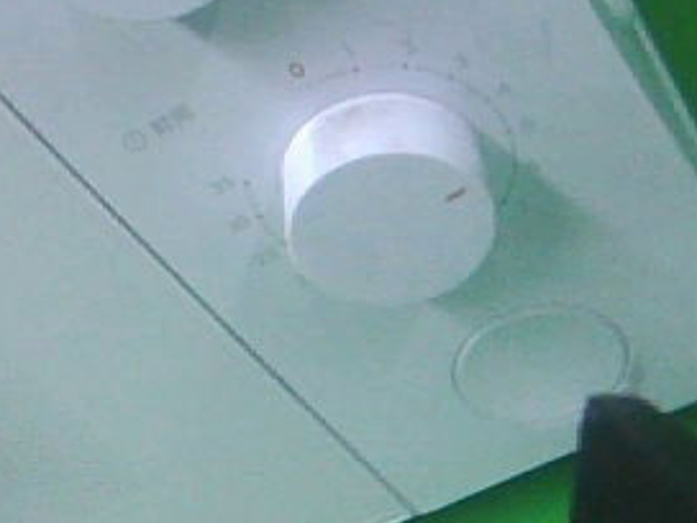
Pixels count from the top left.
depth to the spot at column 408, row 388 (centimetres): 26.7
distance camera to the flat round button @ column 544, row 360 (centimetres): 26.5
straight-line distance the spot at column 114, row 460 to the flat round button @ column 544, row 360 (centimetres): 9.3
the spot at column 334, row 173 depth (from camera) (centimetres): 21.2
